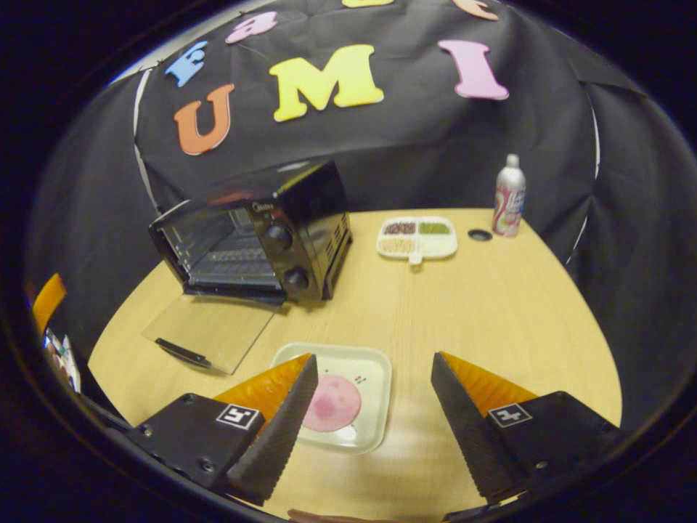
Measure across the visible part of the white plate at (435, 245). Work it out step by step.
Physical span ≈ 16.1 cm
Opposite edges: (377, 240), (457, 240)
Span in the image = 457 − 377 = 80 px
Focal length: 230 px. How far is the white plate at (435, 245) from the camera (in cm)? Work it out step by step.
Depth = focal length × physical span ÷ span in the image = 230 × 16.1 ÷ 80 = 46.3 cm
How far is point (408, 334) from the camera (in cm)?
29.2
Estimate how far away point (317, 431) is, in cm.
18.3
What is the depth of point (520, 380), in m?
0.200
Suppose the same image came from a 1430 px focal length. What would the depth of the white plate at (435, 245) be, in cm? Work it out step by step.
Depth = focal length × physical span ÷ span in the image = 1430 × 16.1 ÷ 80 = 287.8 cm
